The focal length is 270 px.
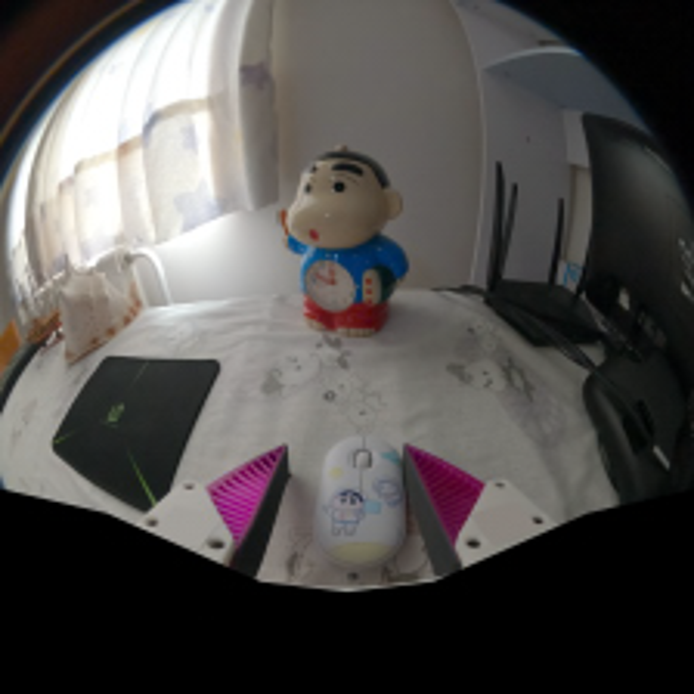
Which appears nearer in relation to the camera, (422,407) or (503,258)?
(422,407)

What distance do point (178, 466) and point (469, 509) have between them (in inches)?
9.02

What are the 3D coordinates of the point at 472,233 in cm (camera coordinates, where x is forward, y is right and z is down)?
(57.6, 30.8, -27.5)

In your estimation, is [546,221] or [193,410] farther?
[546,221]

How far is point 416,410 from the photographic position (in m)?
0.244

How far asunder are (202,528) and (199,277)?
29.93 inches

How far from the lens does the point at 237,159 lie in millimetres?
437

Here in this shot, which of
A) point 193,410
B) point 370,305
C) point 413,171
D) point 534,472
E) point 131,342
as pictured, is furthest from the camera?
point 413,171

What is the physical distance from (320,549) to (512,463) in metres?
0.172

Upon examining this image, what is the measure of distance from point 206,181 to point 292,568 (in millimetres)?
679

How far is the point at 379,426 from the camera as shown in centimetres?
23.1

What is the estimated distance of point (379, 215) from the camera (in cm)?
25.7

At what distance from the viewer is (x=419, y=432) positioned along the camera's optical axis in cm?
22.4

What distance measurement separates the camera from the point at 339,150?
248mm

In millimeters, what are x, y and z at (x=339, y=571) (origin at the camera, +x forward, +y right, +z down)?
(130, -5, 148)

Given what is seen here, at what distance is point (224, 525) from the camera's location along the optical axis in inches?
2.81

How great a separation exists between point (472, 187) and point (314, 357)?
1.818 ft

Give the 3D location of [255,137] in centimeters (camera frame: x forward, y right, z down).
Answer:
(38.5, -17.9, -40.5)

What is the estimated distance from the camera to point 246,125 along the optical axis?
0.362 m

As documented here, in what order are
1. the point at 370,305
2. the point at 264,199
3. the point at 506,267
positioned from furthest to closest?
the point at 506,267 > the point at 264,199 > the point at 370,305

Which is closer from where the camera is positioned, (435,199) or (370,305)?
(370,305)

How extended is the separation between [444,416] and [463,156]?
1.926ft

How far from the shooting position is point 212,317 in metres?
0.389
